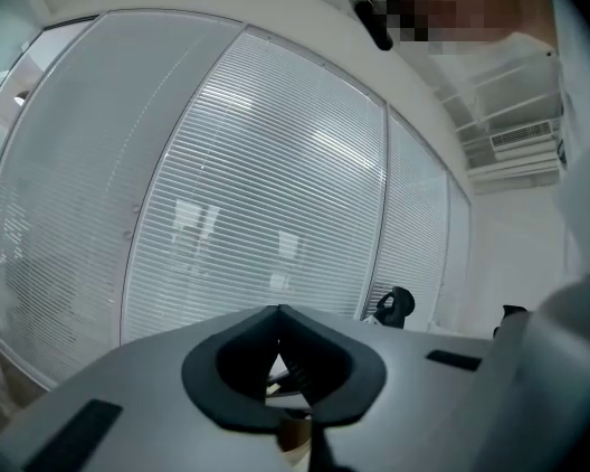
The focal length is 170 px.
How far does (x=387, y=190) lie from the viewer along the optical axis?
0.927 metres

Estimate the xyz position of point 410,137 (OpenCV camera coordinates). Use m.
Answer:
(0.953, -0.783, 1.110)

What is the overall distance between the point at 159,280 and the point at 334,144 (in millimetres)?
948

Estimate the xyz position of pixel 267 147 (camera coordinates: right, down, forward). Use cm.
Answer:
(-10.7, -36.1, 62.4)

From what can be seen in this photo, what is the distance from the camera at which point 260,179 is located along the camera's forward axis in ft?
2.014

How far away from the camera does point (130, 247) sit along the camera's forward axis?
404mm

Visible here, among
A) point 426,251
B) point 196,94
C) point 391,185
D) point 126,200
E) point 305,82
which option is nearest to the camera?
point 126,200

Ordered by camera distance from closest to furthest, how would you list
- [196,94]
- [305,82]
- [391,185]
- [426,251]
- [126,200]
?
[126,200]
[196,94]
[305,82]
[391,185]
[426,251]

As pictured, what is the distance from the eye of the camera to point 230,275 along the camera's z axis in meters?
0.567

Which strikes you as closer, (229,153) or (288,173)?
(229,153)

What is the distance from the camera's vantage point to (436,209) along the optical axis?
1.262 meters

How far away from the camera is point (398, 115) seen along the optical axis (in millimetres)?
1048

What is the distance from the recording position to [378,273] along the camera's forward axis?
897 millimetres

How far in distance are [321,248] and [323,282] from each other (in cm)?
15.3

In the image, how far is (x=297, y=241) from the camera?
2.244 feet

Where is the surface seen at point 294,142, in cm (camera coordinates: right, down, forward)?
(0.3, -40.8, 67.6)

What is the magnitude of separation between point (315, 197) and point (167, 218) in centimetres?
58.4

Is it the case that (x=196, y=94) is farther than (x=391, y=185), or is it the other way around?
(x=391, y=185)

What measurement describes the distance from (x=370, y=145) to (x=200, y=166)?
35.95 inches

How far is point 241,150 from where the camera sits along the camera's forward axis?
0.580 metres

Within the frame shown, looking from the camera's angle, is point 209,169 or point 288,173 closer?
point 209,169

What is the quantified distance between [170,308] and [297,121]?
36.49 inches

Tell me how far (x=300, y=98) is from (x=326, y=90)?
0.755ft
